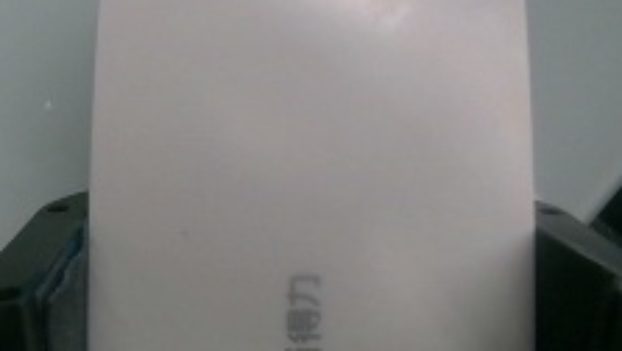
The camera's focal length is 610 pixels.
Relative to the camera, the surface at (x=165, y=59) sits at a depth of 9 centimetres.
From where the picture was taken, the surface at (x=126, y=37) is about 9 centimetres away.
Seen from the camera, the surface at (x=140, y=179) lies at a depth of 9 centimetres.
